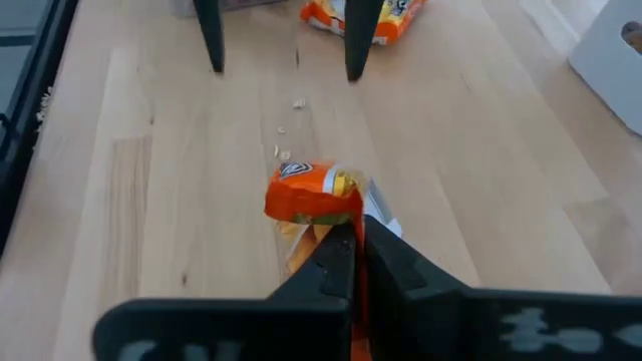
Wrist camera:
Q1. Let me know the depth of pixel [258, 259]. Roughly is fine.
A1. Somewhere near 9 inches.

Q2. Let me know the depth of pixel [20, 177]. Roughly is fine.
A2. Somewhere near 10 inches.

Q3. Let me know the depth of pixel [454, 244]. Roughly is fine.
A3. Somewhere near 9 inches.

